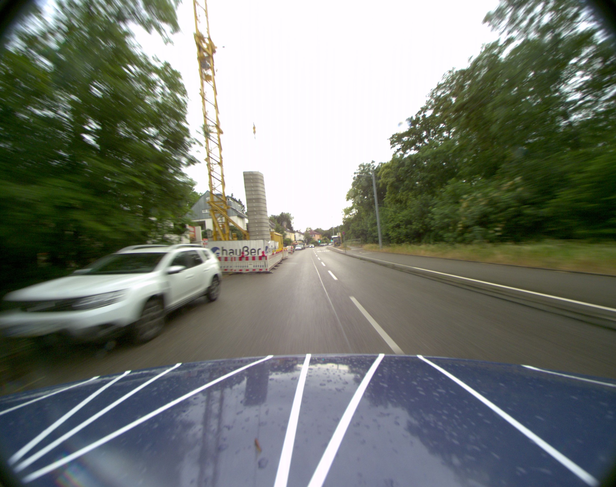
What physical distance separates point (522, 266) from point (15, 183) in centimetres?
1656

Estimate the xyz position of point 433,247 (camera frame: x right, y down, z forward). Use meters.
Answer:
(8.88, 0.08, 15.43)

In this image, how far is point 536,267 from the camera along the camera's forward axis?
7322mm

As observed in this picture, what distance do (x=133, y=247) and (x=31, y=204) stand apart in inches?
127

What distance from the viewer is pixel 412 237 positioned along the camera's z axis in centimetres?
2031

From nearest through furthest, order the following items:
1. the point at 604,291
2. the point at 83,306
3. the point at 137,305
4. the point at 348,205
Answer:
the point at 83,306 → the point at 137,305 → the point at 604,291 → the point at 348,205

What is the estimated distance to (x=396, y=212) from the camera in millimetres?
22782

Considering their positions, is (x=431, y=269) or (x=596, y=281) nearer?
(x=596, y=281)

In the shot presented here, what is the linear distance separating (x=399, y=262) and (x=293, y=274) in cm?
661

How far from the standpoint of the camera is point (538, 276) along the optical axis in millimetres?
6651

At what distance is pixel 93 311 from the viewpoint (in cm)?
310

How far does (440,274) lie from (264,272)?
8.63m

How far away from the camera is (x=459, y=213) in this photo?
541 inches

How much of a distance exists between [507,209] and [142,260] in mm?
14446

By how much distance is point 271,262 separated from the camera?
13541 mm

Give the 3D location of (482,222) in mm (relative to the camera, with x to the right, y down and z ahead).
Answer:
(9328, -1246, 11618)

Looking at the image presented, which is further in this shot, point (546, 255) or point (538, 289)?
point (546, 255)

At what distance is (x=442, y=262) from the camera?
36.8 feet

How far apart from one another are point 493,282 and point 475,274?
1438mm

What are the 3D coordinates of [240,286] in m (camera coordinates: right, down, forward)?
(-2.93, 1.71, 9.22)

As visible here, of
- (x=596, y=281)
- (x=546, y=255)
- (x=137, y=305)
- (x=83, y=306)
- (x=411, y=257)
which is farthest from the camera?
(x=411, y=257)

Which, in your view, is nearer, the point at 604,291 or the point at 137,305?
the point at 137,305

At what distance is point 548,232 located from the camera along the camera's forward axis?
924 cm
